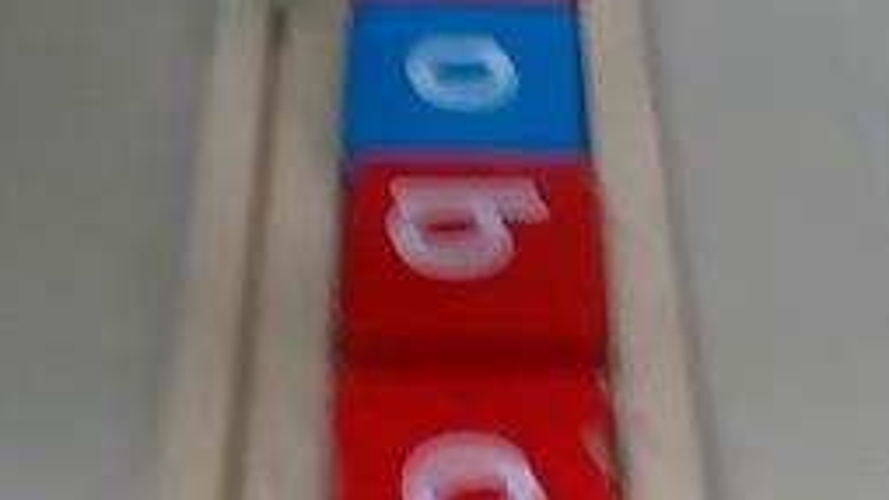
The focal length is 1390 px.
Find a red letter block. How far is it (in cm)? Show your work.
Location: (446, 449)
Edges: (334, 470), (610, 470)
Size in pixels = 610 - 334 = 276 px
Physical size: about 3.0 cm
Distance from the camera = focal length * physical size / size in pixels = 1390 * 3.0 / 276 = 15.1 cm
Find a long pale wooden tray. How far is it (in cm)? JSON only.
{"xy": [250, 393], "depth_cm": 16.2}
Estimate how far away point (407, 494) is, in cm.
14.6
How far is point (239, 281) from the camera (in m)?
0.171
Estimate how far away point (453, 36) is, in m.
0.185
